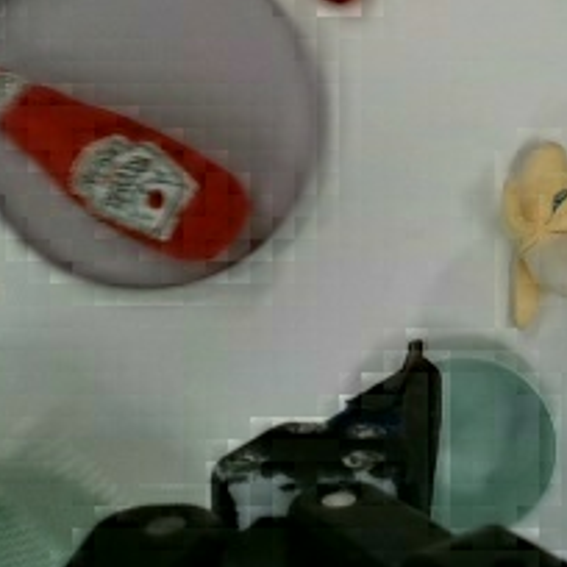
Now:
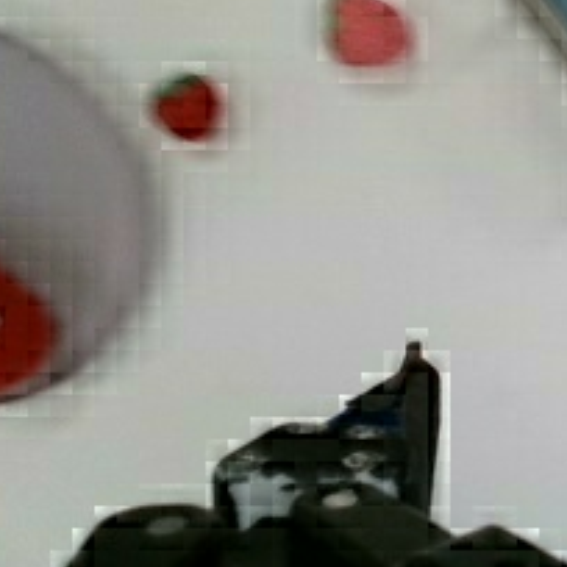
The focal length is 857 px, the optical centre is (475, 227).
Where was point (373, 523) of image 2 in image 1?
on the gripper
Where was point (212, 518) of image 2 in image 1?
on the gripper
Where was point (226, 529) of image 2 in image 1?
on the gripper
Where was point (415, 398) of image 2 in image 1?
on the gripper
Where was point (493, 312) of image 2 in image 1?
hidden
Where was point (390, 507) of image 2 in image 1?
on the gripper
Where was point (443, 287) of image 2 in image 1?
hidden
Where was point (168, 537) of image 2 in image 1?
on the gripper
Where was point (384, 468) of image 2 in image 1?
on the gripper
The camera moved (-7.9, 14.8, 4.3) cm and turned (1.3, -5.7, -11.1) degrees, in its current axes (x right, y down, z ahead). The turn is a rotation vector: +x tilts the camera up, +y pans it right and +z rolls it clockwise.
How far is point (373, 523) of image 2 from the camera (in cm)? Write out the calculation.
In image 1: it moves with the camera, so can't triangulate
Estimated depth ≈ 9.7 cm
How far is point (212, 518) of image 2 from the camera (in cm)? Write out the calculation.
In image 1: it moves with the camera, so can't triangulate
Estimated depth ≈ 9.7 cm
